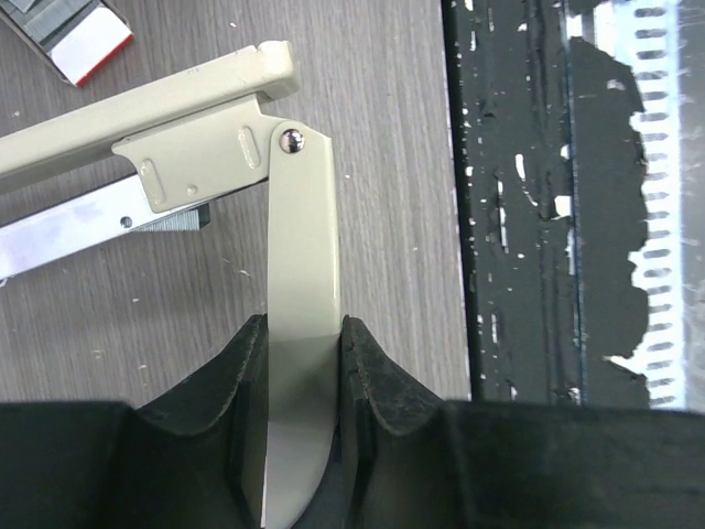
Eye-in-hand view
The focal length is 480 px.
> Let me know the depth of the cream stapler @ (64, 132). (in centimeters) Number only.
10.8
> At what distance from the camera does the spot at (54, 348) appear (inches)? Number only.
8.8
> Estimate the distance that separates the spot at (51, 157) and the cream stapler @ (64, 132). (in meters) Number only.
0.007
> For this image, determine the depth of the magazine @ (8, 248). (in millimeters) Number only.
123
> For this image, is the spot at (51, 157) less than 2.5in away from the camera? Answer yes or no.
no
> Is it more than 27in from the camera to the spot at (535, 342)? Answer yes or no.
no
